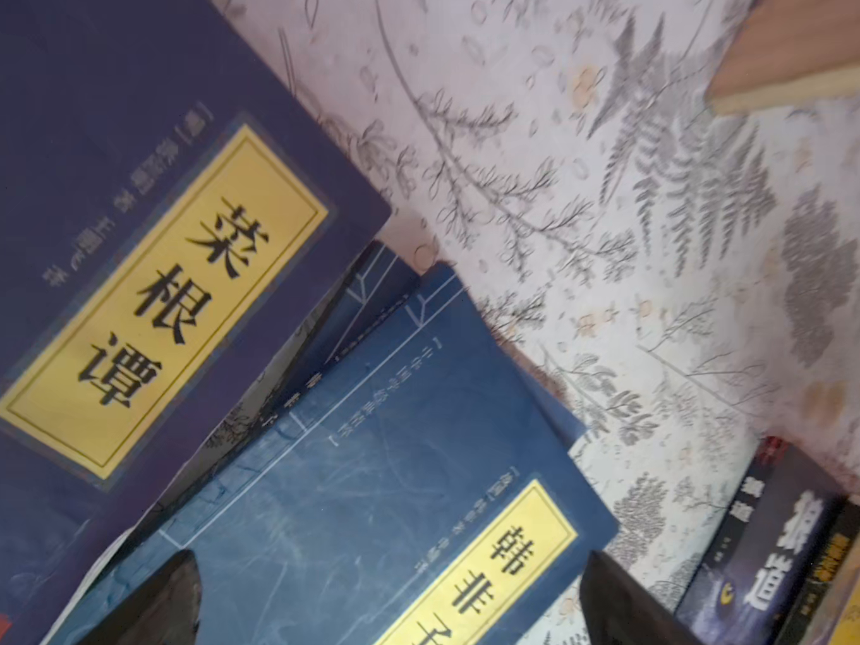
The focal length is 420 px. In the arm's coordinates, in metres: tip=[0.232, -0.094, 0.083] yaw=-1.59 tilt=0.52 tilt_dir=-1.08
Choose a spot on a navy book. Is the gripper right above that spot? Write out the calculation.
Navy book: at (407, 518)
Spot straight below the gripper: (327, 458)
Error right in the image ≈ 0.028 m
Error up in the image ≈ -0.026 m
Image right, in the arm's axes = (cos(yaw), sin(yaw)) = (cos(-1.59), sin(-1.59)) = (-0.019, -1.000)
Image up, in the arm's axes = (-sin(yaw), cos(yaw)) = (1.000, -0.019)
Move = error right * image right + error up * image up = 0.028 * (-0.019, -1.000) + (-0.026) * (1.000, -0.019) = (-0.027, -0.028) m
Target = tip + move = (0.232, -0.094) + (-0.027, -0.028) = (0.205, -0.122) m
Length of the move = sqrt((-0.027)^2 + (-0.028)^2) = 0.039 m
Lined up (within 0.02 m)? 0.039 >= 0.02, so no
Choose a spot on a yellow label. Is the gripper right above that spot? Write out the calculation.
Yellow label: at (100, 384)
Spot straight below the gripper: (327, 458)
Error right in the image ≈ -0.058 m
Error up in the image ≈ 0.033 m
Image right, in the arm's axes = (cos(yaw), sin(yaw)) = (cos(-1.59), sin(-1.59)) = (-0.019, -1.000)
Image up, in the arm's axes = (-sin(yaw), cos(yaw)) = (1.000, -0.019)
Move = error right * image right + error up * image up = -0.058 * (-0.019, -1.000) + 0.033 * (1.000, -0.019) = (0.034, 0.057) m
Target = tip + move = (0.232, -0.094) + (0.034, 0.057) = (0.266, -0.037) m
Length of the move = sqrt(0.034^2 + 0.057^2) = 0.066 m
Lined up (within 0.02 m)? 0.066 >= 0.02, so no
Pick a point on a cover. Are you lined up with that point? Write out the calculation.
Cover: at (736, 600)
Spot straight below the gripper: (327, 458)
Error right in the image ≈ 0.295 m
Error up in the image ≈ -0.178 m
Image right, in the arm's axes = (cos(yaw), sin(yaw)) = (cos(-1.59), sin(-1.59)) = (-0.019, -1.000)
Image up, in the arm's axes = (-sin(yaw), cos(yaw)) = (1.000, -0.019)
Move = error right * image right + error up * image up = 0.295 * (-0.019, -1.000) + (-0.178) * (1.000, -0.019) = (-0.184, -0.292) m
Target = tip + move = (0.232, -0.094) + (-0.184, -0.292) = (0.048, -0.386) m
Length of the move = sqrt((-0.184)^2 + (-0.292)^2) = 0.345 m
Lined up (within 0.02 m)? 0.345 >= 0.02, so no
